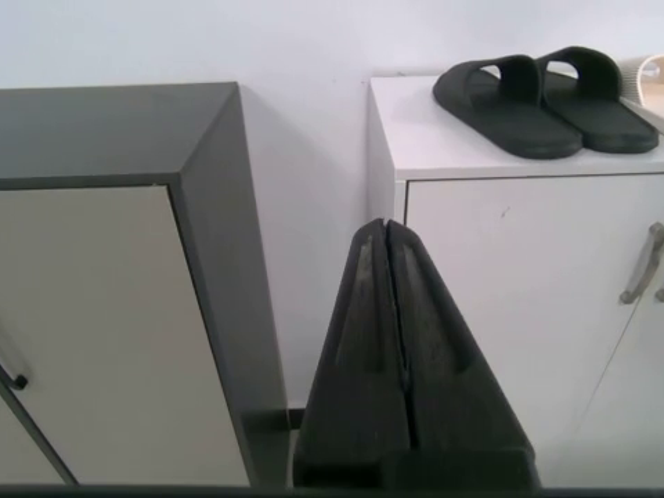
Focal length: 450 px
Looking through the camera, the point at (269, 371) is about 84.6 cm away.
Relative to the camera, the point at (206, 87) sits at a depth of 63.2 cm.
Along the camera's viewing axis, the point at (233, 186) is 60.6 cm out.
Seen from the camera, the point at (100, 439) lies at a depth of 65.1 cm.
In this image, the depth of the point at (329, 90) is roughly 67.3 cm.
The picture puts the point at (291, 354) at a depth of 102.5 cm.
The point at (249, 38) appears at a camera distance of 62.9 cm.
